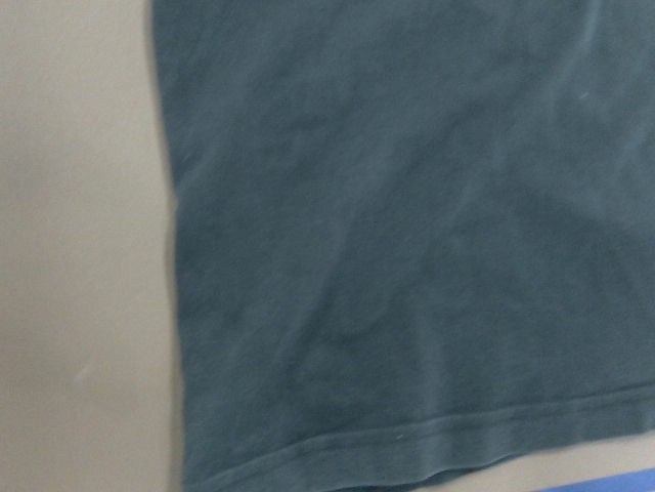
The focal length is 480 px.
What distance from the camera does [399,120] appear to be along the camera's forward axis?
8.74 inches

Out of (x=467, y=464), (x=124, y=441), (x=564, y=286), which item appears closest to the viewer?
(x=124, y=441)

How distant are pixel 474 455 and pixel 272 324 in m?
0.104

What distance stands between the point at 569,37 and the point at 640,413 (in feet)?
0.626

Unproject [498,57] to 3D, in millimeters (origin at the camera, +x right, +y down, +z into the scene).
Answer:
(85, -95, 237)

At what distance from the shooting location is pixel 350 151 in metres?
0.217

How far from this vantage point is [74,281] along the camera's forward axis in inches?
7.43

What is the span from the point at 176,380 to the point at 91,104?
12.0 cm

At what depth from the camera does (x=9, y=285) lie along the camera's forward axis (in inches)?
7.25

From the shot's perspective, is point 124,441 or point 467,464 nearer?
point 124,441

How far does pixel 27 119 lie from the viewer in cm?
19.4

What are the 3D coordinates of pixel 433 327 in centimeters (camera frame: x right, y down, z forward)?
(4.7, 3.5, 21.0)

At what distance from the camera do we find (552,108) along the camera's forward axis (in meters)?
0.238

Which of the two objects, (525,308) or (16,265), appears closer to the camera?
(16,265)

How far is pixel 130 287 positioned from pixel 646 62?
11.16 inches

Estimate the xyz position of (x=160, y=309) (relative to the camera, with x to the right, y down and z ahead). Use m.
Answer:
(-0.068, 0.024, 0.193)

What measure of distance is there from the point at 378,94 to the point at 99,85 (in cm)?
12.2

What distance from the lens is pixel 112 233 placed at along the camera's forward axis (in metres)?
0.194

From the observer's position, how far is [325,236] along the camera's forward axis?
0.686ft

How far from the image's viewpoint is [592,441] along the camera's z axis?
21.9 cm

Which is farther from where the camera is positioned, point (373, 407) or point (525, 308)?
point (525, 308)

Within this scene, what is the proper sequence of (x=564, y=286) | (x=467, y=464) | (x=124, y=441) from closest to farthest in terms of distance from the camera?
(x=124, y=441) < (x=467, y=464) < (x=564, y=286)

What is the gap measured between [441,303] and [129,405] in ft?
0.447
